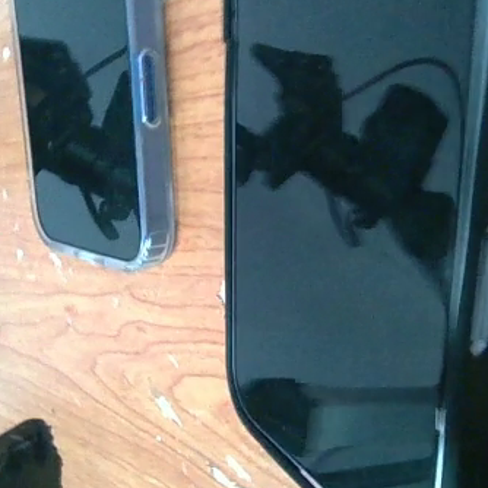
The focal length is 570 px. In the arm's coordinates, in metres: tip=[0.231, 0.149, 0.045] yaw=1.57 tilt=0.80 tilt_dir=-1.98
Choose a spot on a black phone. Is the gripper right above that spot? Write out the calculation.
Black phone: at (386, 28)
Going straight down, the gripper lands at: (329, 419)
Gap right in the picture ≈ 0.009 m
Gap up in the picture ≈ 0.067 m
Picture right, in the arm's axes = (cos(yaw), sin(yaw)) = (cos(1.57), sin(1.57)) = (0.001, 1.000)
Picture up, in the arm's axes = (-sin(yaw), cos(yaw)) = (-1.000, 0.001)
Move = gap right × picture right + gap up × picture up = 0.009 × (0.001, 1.000) + 0.067 × (-1.000, 0.001) = (-0.067, 0.009) m
New position = tip + move = (0.231, 0.149) + (-0.067, 0.009) = (0.164, 0.158) m
Distance to move = √((-0.067)² + 0.009²) = 0.068 m
Lined up (within 0.02 m)? 0.068 ≥ 0.02, so no
